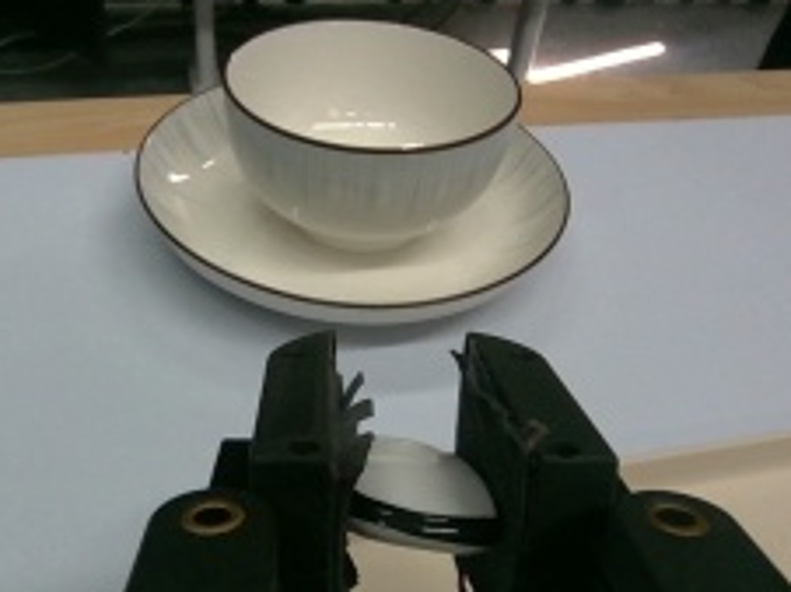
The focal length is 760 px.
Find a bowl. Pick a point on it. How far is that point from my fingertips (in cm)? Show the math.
Where the fingertips would meet: pixel (394, 425), depth ≈ 11.4 cm
Bowl: pixel (372, 106), depth ≈ 33.9 cm
Forward = object depth - fingertip depth = 33.9 - 11.4 = 22.5 cm
Right of the fingertips ≈ 1.0 cm
Down from the fingertips ≈ -12.8 cm
Distance = √(forward² + right² + down²) = √(22.5² + 1.0² + (-12.8)²) = 25.9 cm
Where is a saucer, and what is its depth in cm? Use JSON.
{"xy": [428, 278], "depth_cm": 31.4}
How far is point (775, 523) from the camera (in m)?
0.25
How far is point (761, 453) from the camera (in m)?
0.26
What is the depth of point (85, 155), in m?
0.37
